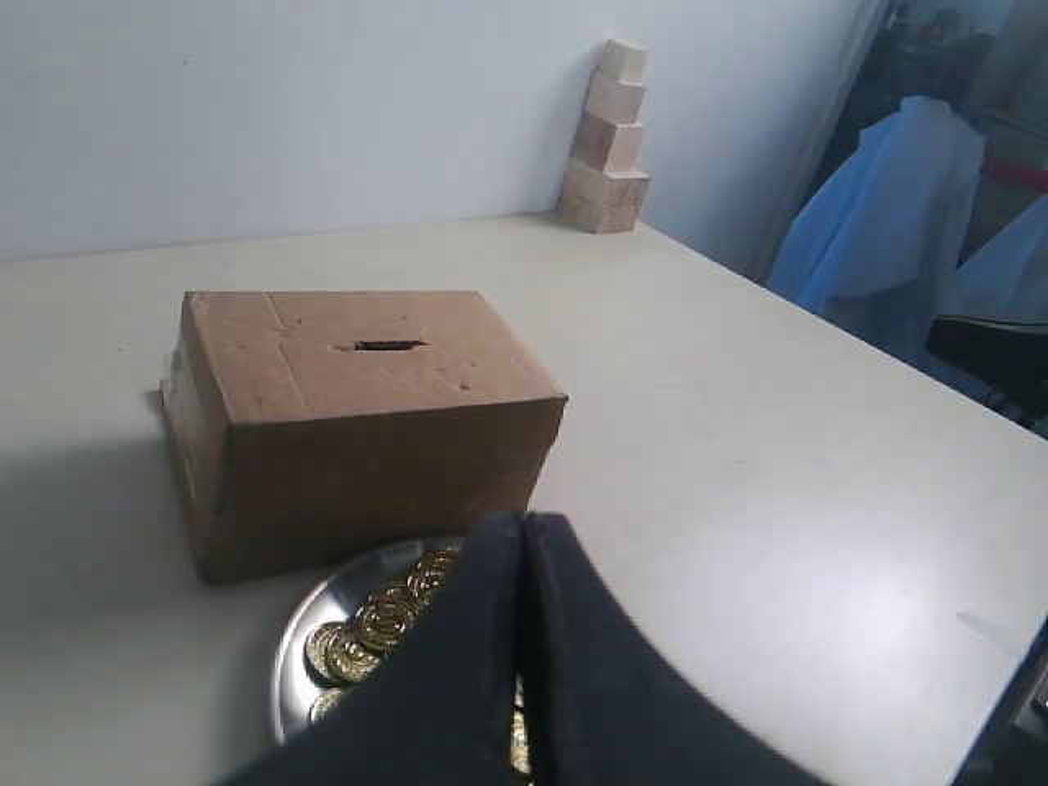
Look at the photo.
The box @ 352,418 width, in cm?
Answer:
15.6
Which is closer: the desk @ 737,460, the box @ 352,418?
Answer:
box
What depth would a depth sensor at the camera report for the plate @ 292,654, in cm?
Answer:
38.5
How long is the box @ 352,418, in cm?
Answer:
22.1
